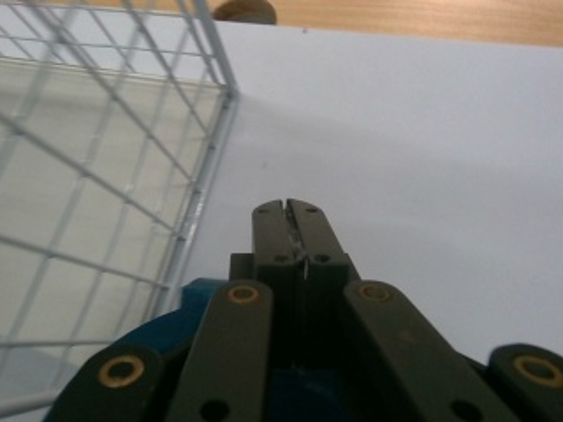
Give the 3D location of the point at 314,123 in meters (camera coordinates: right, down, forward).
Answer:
(0.017, -0.046, 0.204)

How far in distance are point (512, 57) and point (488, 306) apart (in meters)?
0.127

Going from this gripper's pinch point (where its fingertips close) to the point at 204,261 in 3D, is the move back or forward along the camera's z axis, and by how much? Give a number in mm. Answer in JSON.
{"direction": "forward", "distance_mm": 77}

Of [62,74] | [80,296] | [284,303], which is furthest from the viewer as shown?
[62,74]

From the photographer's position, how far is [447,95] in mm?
200

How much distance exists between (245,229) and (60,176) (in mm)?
106

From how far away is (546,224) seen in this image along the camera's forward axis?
179 mm

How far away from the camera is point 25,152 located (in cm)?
20.8

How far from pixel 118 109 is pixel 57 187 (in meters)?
0.054

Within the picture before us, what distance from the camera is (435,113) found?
0.649 feet

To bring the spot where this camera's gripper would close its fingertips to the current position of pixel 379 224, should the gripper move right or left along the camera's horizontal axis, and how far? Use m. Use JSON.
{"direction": "right", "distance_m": 0.046}

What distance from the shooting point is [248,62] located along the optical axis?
221 millimetres

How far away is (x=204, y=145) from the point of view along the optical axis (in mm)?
201

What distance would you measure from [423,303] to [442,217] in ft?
0.136

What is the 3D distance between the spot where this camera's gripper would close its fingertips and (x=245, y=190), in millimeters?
90

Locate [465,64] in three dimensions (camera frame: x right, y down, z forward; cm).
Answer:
(9.4, -7.6, 20.4)

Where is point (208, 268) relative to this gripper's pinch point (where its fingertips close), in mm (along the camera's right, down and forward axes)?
(-37, 22, 76)

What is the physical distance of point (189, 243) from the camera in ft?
0.615

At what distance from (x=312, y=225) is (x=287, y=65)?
148mm

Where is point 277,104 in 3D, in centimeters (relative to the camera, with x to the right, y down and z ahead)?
(-0.3, -5.8, 21.0)

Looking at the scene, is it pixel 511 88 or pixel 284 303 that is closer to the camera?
pixel 284 303

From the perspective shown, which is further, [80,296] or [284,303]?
[80,296]

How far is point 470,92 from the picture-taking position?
19.9 cm

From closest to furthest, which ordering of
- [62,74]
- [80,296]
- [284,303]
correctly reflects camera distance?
1. [284,303]
2. [80,296]
3. [62,74]

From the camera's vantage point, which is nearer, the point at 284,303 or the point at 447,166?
the point at 284,303

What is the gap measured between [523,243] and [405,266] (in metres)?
0.052

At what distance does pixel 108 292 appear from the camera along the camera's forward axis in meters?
0.176
